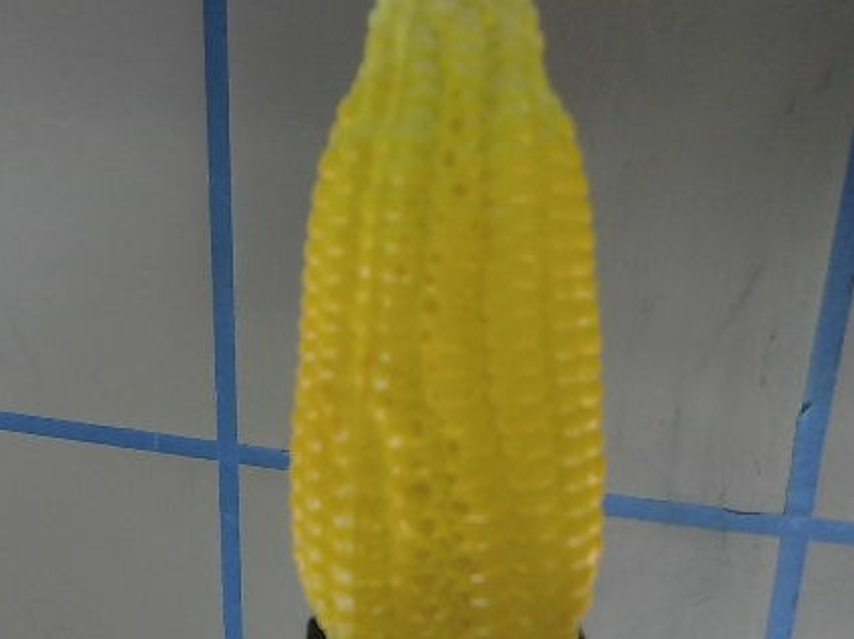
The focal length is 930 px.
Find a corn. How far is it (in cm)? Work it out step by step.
Position in the image: (449, 394)
Endpoints: (300, 347), (599, 347)
Span in pixels = 599 - 300 = 299 px
True span ≈ 4.3 cm
Distance = focal length * true span / span in pixels = 930 * 4.3 / 299 = 13.4 cm
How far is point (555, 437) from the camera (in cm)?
12.9
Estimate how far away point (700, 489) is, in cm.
37.1
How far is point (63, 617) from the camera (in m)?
0.47
